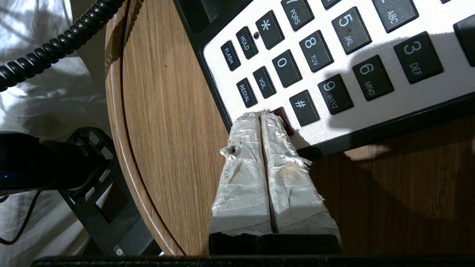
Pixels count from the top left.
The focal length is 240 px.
the keypad at <416, 53> len - 1.5 centimetres
